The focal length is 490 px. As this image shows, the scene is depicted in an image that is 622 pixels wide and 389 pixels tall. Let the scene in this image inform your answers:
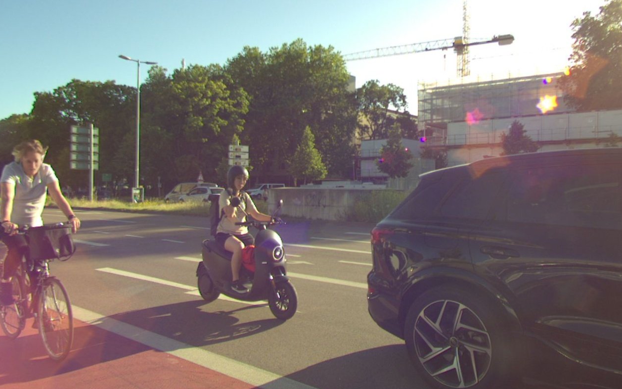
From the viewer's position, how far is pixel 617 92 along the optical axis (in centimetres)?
5090

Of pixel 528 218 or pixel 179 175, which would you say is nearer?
pixel 528 218

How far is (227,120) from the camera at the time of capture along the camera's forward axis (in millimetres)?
69007

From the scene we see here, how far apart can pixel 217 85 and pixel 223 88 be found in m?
0.86

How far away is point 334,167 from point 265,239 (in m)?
72.3

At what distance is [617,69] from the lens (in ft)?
172

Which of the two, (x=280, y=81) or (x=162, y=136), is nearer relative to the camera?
(x=162, y=136)

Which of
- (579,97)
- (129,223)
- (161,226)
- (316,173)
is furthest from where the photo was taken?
(579,97)

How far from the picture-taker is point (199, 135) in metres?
64.8

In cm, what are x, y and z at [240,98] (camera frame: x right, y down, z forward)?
(-979, -1279, 6773)

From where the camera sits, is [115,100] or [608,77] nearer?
[608,77]

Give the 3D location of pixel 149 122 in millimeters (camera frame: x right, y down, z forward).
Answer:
(-20713, -8942, 63812)

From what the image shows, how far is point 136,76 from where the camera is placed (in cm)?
2936

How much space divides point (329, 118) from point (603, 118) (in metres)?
42.9

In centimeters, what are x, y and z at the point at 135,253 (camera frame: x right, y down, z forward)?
(-383, 124, 1098)

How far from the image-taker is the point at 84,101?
76503 mm

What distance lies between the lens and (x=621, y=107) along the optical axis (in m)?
52.1

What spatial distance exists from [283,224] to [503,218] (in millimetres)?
3001

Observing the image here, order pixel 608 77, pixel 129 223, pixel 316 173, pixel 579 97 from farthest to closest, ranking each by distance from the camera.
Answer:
pixel 579 97
pixel 608 77
pixel 316 173
pixel 129 223

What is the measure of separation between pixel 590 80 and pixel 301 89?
4080 cm

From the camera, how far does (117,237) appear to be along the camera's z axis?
1441 centimetres

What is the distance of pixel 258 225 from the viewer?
5509 millimetres

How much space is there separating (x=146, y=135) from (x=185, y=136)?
4613 millimetres
